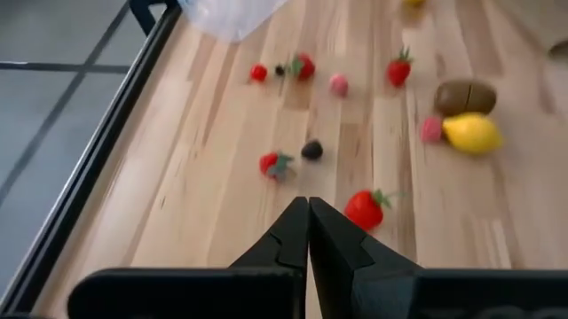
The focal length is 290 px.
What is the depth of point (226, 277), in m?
0.034
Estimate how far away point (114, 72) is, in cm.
180.8
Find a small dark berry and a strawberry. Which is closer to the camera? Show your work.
Small dark berry: at (312, 150), depth ≈ 34.3 cm
Strawberry: at (399, 66), depth ≈ 38.1 cm
Comparison: 34.3 < 38.1
Closer: small dark berry
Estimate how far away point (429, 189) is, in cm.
31.8
